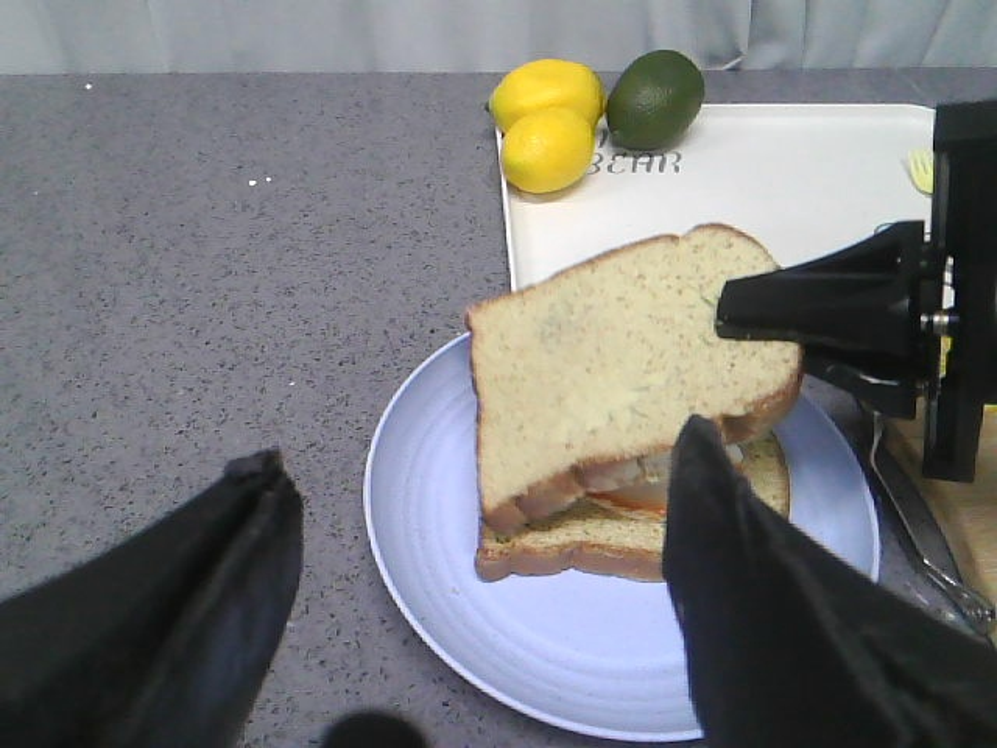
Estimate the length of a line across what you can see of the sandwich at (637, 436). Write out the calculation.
Physical size ≈ 14.8 cm
Opposite edges: (630, 243), (643, 578)
Size in the image = sqrt((643 - 630)^2 + (578 - 243)^2) = 335 px
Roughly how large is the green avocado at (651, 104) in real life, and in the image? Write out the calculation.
Physical size ≈ 7.8 cm
Opposite edges: (624, 146), (684, 56)
Size in the image = sqrt((684 - 624)^2 + (146 - 56)^2) = 108 px
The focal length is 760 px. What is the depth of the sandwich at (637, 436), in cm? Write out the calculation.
Depth = focal length * physical size / size in the image = 760 * 14.8 / 335 = 33.6 cm
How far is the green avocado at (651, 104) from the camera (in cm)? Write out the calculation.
Depth = focal length * physical size / size in the image = 760 * 7.8 / 108 = 54.9 cm
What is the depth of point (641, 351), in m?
0.32
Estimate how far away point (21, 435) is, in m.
0.39
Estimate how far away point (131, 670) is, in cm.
7.4
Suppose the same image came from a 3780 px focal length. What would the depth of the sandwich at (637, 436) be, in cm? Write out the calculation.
Depth = focal length * physical size / size in the image = 3780 * 14.8 / 335 = 167.0 cm
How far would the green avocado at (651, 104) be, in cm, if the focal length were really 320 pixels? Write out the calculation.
Depth = focal length * physical size / size in the image = 320 * 7.8 / 108 = 23.1 cm
